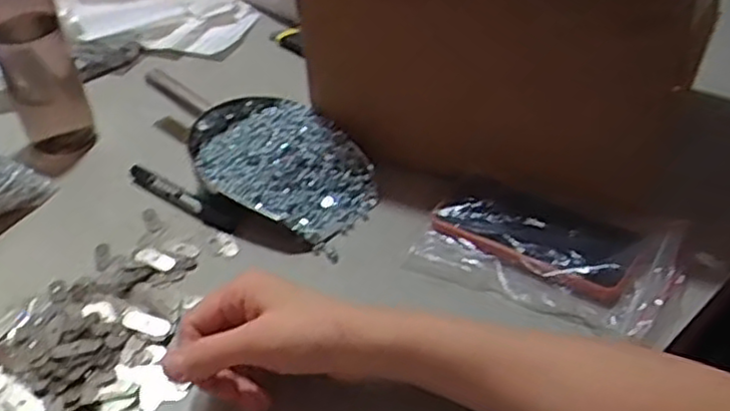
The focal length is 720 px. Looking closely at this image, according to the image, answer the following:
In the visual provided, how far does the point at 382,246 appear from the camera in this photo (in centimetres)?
58.7

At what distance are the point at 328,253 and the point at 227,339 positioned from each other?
0.564 ft

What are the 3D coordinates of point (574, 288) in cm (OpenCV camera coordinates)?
(15.0, 5.9, 51.8)

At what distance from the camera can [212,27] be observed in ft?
2.953

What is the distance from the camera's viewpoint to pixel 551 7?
0.515m

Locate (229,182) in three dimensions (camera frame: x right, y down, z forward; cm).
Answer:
(-11.5, -1.9, 61.3)

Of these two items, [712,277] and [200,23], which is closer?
[712,277]

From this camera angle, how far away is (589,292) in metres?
0.517

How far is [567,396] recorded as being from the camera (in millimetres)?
423

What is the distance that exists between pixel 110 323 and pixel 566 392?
31.3 cm

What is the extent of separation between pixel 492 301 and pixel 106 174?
384mm

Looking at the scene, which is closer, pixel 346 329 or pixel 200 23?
pixel 346 329

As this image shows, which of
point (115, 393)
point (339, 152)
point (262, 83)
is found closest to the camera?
point (115, 393)

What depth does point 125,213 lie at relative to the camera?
64.6 centimetres

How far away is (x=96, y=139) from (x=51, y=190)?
90 millimetres

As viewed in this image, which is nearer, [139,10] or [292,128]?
[292,128]

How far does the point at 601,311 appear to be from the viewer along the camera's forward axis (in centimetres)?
51.0

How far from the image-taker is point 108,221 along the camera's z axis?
64.5 cm

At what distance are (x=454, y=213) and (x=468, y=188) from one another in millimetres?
52

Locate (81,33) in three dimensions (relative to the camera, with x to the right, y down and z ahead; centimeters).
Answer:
(-32.5, -19.7, 83.0)

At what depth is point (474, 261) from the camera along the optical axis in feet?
1.804

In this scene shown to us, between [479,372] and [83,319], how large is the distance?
0.282 metres

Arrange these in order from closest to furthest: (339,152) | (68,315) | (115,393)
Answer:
1. (115,393)
2. (68,315)
3. (339,152)
